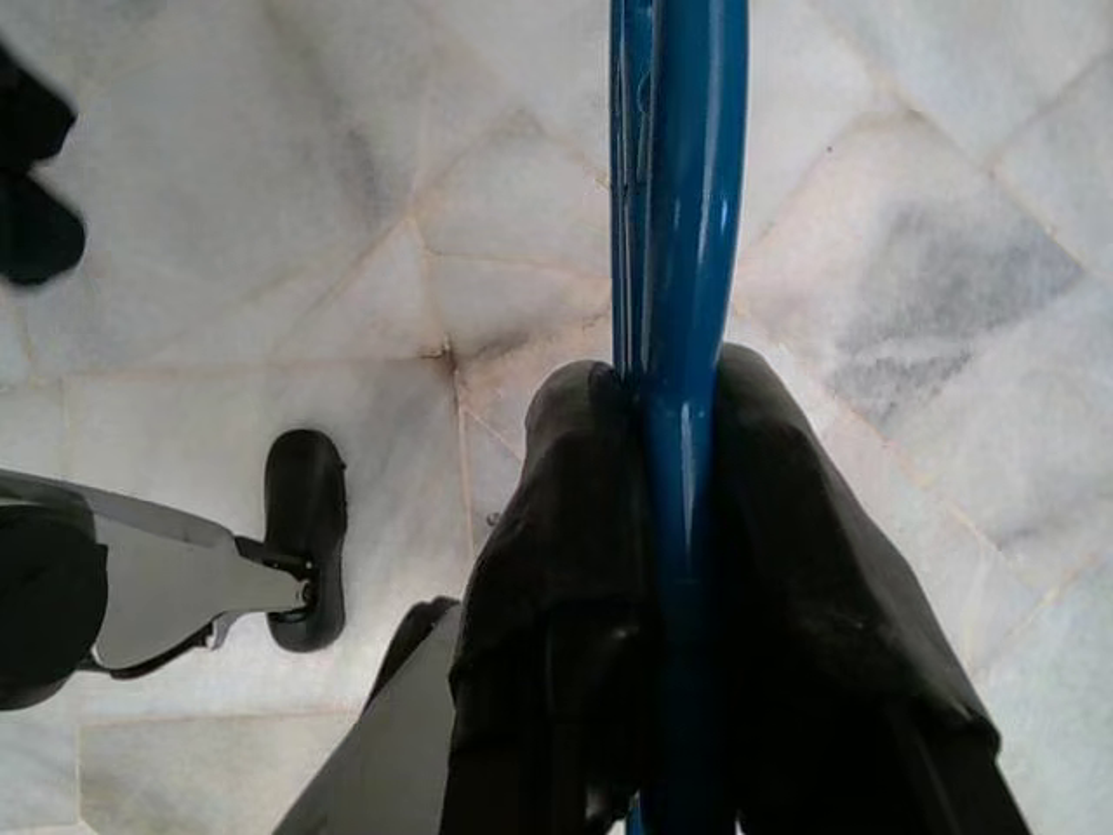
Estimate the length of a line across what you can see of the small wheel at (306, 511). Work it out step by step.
Real span ~ 18.8 cm
Edges: (306, 430), (306, 651)
Span in pixels = 651 - 430 = 221 px
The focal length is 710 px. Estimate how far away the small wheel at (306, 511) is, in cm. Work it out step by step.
Distance from the camera = focal length * real span / span in pixels = 710 * 18.8 / 221 = 60.4 cm
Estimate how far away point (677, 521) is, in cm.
6.5
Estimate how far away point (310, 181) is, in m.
0.637
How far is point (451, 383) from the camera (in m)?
0.637
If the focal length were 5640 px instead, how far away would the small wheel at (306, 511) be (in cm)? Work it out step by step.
Distance from the camera = focal length * real span / span in pixels = 5640 * 18.8 / 221 = 479.8 cm
